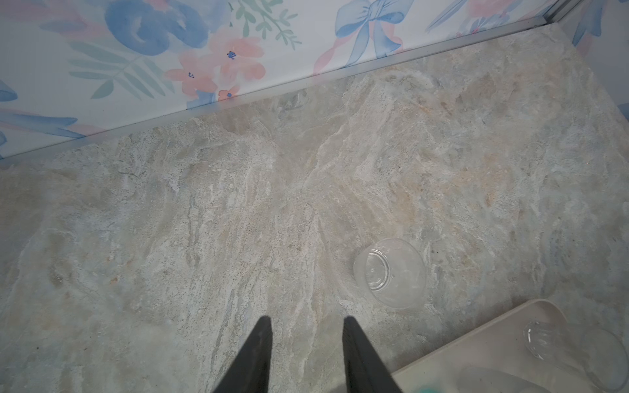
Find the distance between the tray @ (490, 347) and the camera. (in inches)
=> About 12.1 inches from the camera.
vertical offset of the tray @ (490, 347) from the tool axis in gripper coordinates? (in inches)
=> It's 8.8 inches down.
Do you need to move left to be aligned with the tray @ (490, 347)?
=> No
